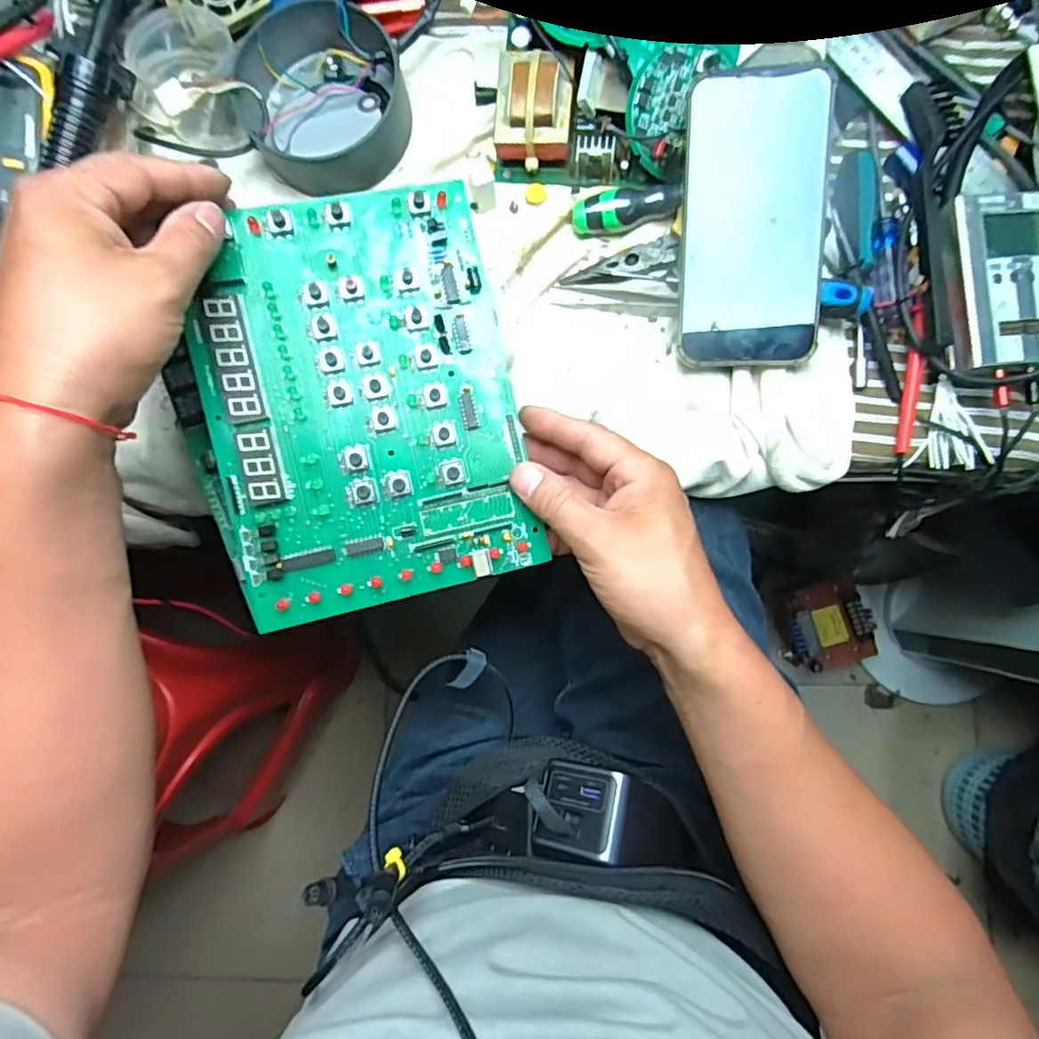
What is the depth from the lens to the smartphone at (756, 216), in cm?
34.5
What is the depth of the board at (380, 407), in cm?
31.7
